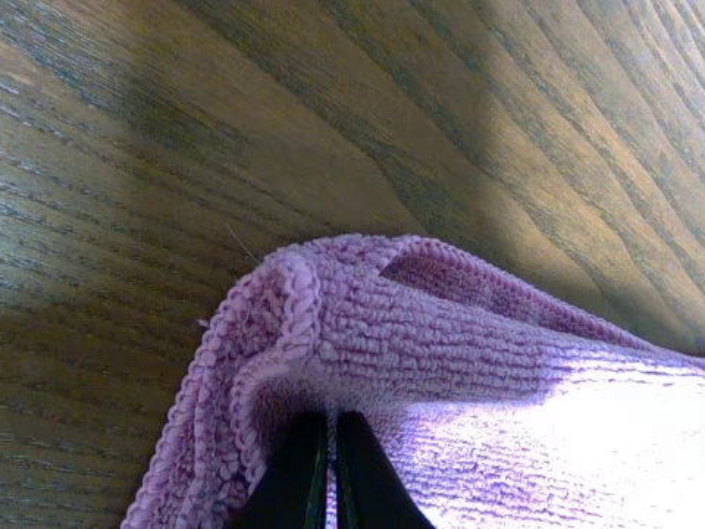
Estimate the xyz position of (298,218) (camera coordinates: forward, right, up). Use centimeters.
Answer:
(8.8, -1.0, 0.9)

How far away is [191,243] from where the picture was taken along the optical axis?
0.08m

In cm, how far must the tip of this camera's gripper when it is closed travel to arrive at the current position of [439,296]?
3.9

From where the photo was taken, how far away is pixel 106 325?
2.91 inches

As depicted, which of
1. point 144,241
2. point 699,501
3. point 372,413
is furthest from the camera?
point 699,501

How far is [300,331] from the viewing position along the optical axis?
0.253ft

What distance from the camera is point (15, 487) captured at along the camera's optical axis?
7.2 cm

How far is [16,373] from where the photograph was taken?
6.9 centimetres

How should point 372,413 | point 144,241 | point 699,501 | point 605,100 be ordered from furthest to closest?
point 699,501 > point 605,100 > point 372,413 > point 144,241

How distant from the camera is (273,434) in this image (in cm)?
8.4

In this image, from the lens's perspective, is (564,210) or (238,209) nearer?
(238,209)

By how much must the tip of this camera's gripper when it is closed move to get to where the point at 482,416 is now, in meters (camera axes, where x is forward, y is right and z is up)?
(0.017, 0.036, -0.002)

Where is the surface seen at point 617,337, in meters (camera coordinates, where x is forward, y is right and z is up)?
(0.146, 0.079, -0.022)

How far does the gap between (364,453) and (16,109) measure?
0.231ft

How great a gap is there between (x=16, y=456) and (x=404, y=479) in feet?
0.25

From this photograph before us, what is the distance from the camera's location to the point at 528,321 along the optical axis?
124 mm

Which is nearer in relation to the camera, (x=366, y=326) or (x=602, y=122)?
(x=366, y=326)

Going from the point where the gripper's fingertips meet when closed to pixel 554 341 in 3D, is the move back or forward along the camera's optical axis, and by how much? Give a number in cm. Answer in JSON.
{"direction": "forward", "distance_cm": 1.9}

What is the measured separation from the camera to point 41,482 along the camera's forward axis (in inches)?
2.89

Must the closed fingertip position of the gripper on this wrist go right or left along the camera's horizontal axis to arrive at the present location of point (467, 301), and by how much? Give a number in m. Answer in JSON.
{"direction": "right", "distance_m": 0.033}

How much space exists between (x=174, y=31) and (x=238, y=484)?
3.01 inches

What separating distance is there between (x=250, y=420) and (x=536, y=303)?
7.9cm

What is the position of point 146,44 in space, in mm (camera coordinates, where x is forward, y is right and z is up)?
(69, -31, 33)

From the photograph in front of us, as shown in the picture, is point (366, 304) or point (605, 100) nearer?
point (366, 304)

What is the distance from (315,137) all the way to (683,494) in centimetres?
20.8

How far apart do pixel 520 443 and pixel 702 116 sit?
0.12 meters

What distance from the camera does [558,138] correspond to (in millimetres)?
120
